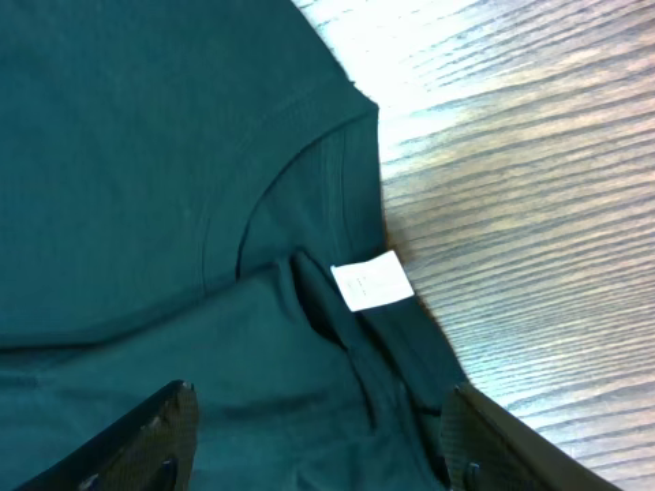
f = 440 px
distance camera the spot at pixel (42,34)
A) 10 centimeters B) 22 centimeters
B
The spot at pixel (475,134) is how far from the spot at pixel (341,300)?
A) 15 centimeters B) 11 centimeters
B
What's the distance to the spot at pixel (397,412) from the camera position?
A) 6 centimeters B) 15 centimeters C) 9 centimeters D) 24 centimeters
D
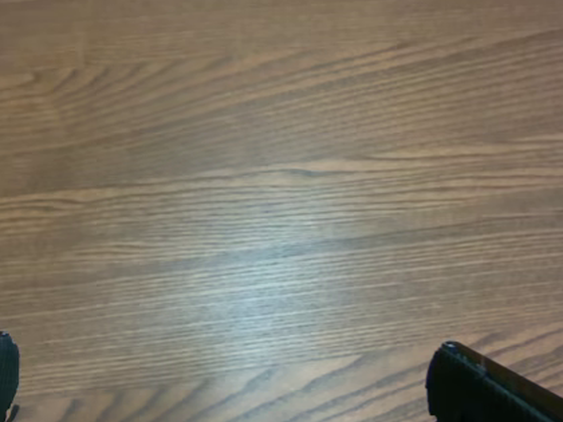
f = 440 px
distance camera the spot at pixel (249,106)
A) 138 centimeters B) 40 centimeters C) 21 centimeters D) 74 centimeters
B
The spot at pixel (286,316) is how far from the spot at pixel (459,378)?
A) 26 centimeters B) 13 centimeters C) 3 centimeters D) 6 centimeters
A
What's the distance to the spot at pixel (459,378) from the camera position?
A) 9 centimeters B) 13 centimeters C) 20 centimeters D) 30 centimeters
A
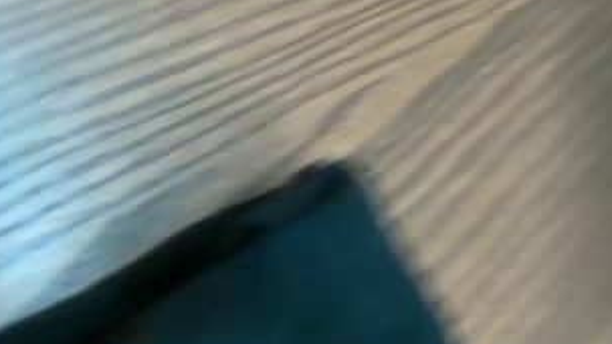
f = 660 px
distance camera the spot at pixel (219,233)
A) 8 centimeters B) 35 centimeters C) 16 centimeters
C
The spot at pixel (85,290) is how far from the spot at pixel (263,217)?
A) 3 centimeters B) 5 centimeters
B
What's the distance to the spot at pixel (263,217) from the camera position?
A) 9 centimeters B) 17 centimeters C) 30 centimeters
B
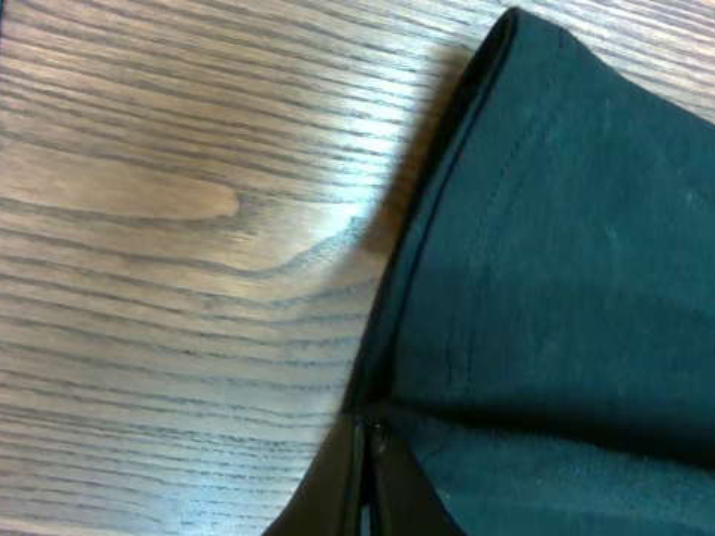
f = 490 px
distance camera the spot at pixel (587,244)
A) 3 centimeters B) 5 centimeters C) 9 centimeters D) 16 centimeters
D
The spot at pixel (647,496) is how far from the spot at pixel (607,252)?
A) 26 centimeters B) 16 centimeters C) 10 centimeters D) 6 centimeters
C
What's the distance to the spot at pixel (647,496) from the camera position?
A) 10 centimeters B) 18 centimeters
B
